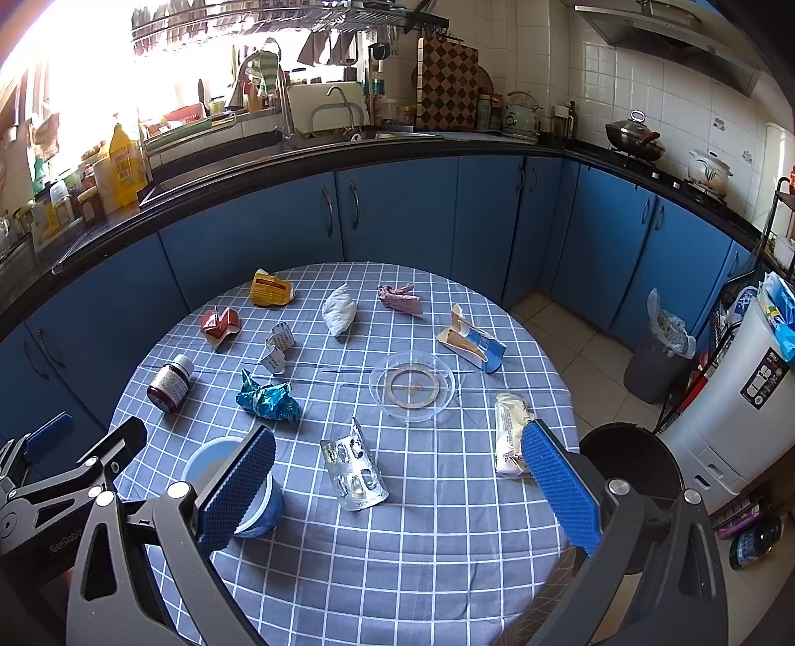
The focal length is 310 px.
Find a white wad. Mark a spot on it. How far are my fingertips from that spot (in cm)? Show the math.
Where the fingertips would meet: pixel (400, 421), depth ≈ 12.9 cm
White wad: pixel (338, 308), depth ≈ 38.9 cm
Ahead = object depth - fingertip depth = 38.9 - 12.9 = 26.0 cm
Right of the fingertips ≈ -7.7 cm
Down from the fingertips ≈ -7.3 cm
Total distance = √(ahead² + right² + down²) = √(26.0² + (-7.7)² + (-7.3)²) = 28.1 cm
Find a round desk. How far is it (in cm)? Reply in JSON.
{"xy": [447, 497], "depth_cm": 23.6}
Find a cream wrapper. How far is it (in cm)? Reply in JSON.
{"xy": [511, 433], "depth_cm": 26.0}
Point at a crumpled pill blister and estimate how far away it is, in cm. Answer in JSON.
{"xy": [355, 474], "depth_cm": 25.3}
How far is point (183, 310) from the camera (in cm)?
50.7
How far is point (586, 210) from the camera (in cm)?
108.9
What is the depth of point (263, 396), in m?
0.287
